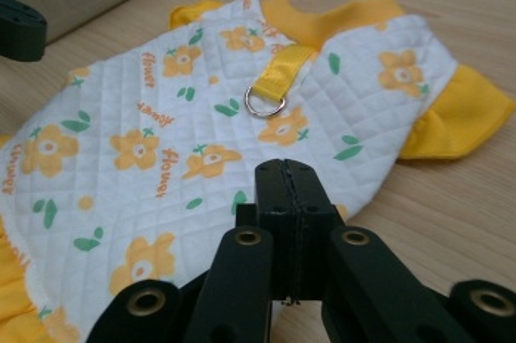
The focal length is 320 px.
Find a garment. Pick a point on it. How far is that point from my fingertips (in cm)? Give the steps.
Where the fingertips would meet: pixel (279, 184), depth: about 11.2 cm
Garment: pixel (121, 171), depth: about 17.4 cm
Ahead = object depth - fingertip depth = 17.4 - 11.2 = 6.2 cm
Right of the fingertips: about -8.1 cm
Down from the fingertips: about -0.4 cm
Total distance = sqrt(ahead^2 + right^2 + down^2) = sqrt(6.2^2 + (-8.1)^2 + (-0.4)^2) = 10.2 cm
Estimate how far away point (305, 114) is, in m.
0.178
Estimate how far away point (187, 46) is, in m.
0.221
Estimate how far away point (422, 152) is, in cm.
15.7
